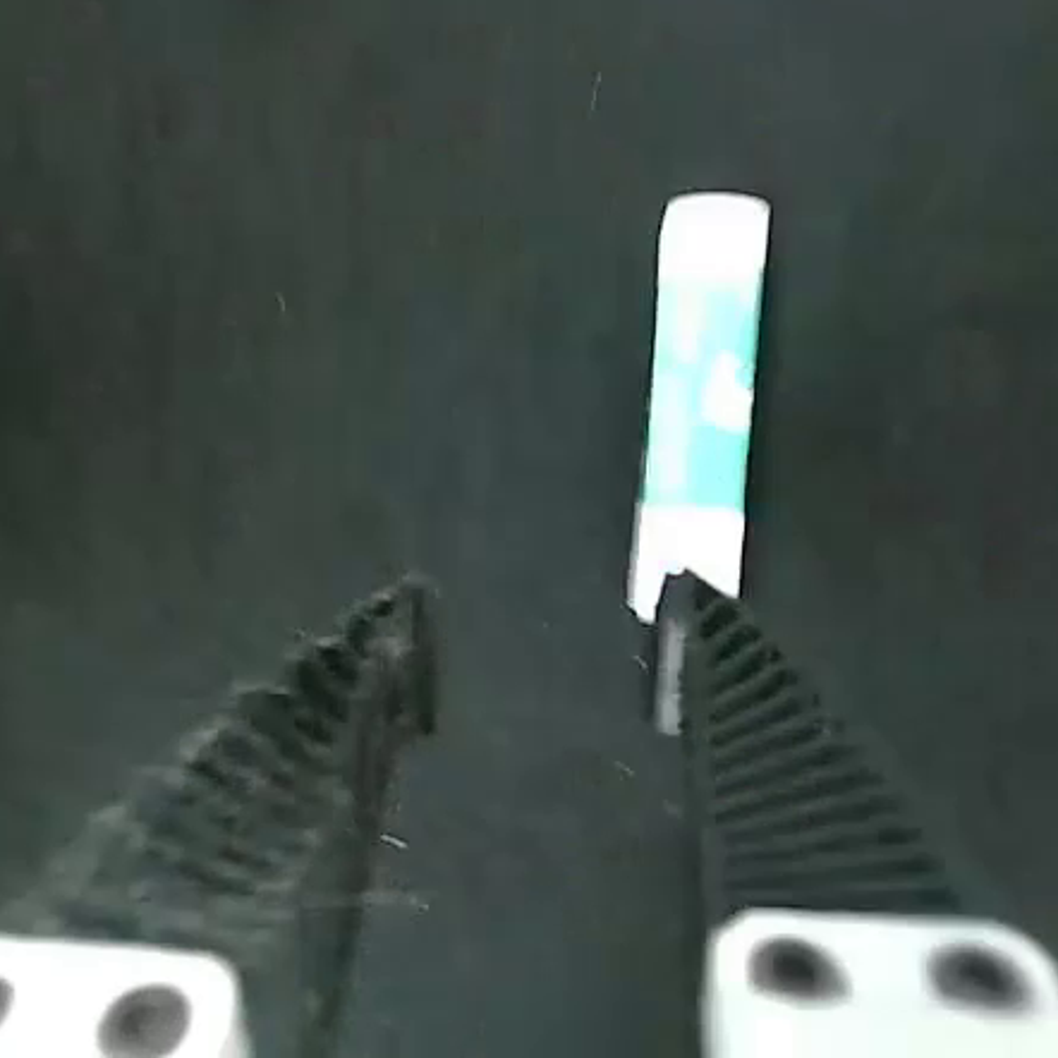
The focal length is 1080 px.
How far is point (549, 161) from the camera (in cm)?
21.4
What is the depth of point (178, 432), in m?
0.206
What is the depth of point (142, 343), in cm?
20.4
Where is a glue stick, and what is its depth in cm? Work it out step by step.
Pixel: (702, 400)
Endpoints: (650, 404), (753, 413)
Size in pixels = √((753 − 650)² + (413 − 404)²) = 103 px
Actual size ≈ 1.9 cm
Depth = focal length × actual size / size in pixels = 1080 × 1.9 / 103 = 19.9 cm
